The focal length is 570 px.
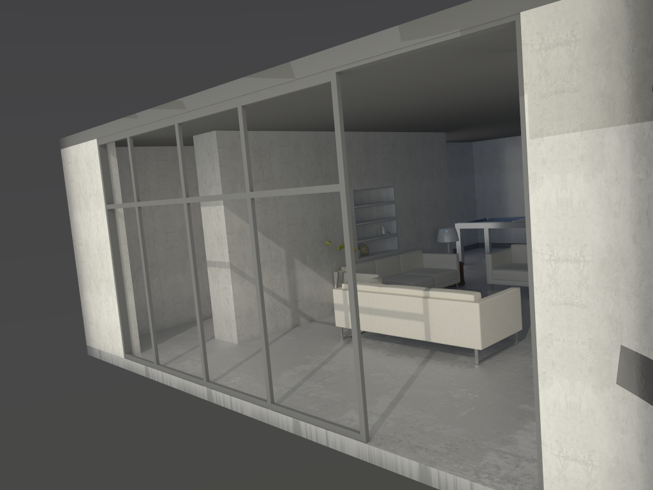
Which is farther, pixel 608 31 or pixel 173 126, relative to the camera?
pixel 173 126

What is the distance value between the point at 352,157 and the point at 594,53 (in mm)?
5635

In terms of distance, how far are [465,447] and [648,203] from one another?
79.1 inches

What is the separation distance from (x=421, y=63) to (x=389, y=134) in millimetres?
4953

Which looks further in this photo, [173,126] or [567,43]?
[173,126]

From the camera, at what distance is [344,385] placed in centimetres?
501

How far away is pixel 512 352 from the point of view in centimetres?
551

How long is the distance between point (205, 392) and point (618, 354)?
376 centimetres

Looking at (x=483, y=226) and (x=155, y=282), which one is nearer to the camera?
(x=155, y=282)

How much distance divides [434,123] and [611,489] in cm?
592

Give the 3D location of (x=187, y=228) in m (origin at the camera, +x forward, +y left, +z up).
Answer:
(5.15, 1.27, 0.15)

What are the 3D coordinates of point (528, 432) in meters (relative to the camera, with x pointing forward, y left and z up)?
(3.80, -1.36, -1.26)

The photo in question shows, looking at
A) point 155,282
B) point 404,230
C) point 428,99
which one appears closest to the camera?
point 428,99

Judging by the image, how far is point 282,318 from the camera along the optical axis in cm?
718

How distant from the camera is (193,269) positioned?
16.9ft

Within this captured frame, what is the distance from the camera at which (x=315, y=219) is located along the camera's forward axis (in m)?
7.56

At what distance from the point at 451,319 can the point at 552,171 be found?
2872mm

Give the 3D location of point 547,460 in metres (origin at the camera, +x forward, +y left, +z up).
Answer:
(2.91, -1.14, -1.11)

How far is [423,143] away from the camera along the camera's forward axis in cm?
921

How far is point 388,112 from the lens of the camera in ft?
20.2

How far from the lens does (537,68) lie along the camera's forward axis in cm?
267

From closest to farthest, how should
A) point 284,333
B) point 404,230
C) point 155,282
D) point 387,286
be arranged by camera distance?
point 387,286, point 284,333, point 155,282, point 404,230

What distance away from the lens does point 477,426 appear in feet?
13.0
